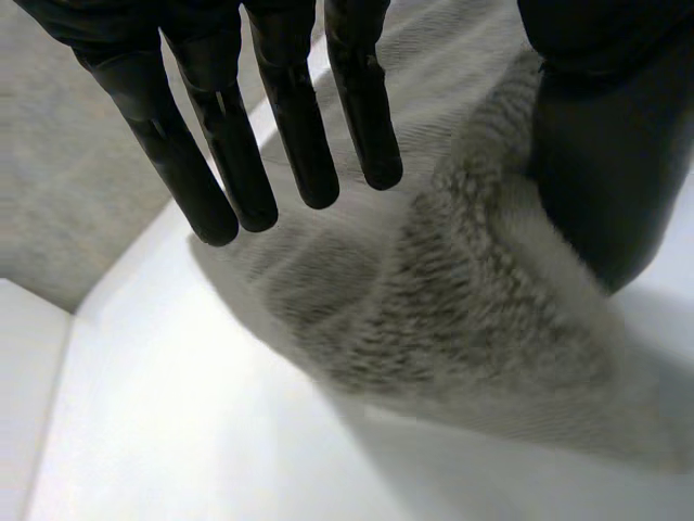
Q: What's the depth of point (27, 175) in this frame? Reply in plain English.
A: Maybe 54.8 centimeters.
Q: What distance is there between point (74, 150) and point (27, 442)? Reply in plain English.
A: They're about 37.4 centimeters apart.
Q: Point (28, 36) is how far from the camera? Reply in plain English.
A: Roughly 50.8 centimeters from the viewpoint.
